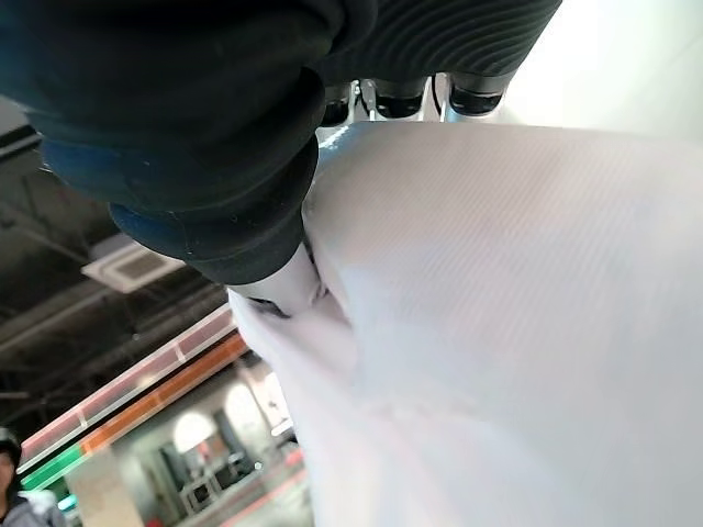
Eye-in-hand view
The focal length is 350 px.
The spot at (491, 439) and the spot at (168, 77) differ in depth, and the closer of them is the spot at (168, 77).
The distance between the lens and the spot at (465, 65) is 9.3 cm.
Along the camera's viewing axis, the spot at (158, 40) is 4.0 cm out.
